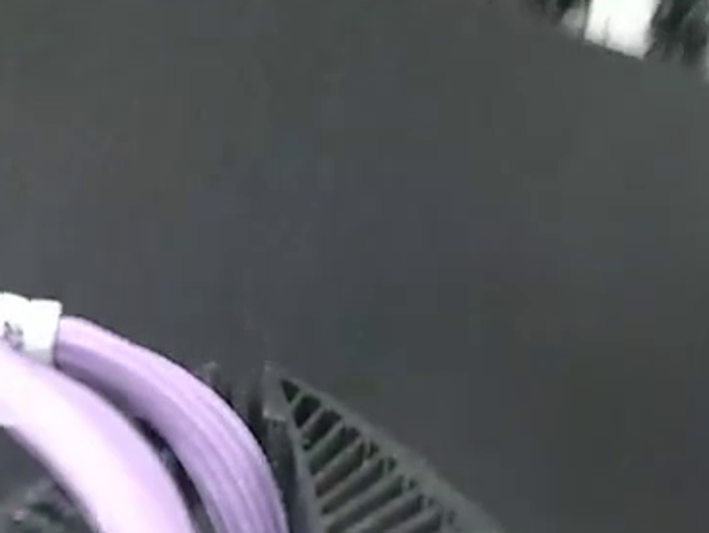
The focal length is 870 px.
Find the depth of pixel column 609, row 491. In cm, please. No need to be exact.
approx. 29 cm

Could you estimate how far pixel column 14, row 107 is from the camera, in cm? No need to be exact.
approx. 30 cm

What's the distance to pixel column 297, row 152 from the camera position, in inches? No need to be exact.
approx. 12 in

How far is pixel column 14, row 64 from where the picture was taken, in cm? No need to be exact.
approx. 30 cm

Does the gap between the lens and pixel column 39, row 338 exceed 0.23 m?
no

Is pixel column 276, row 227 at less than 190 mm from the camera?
no

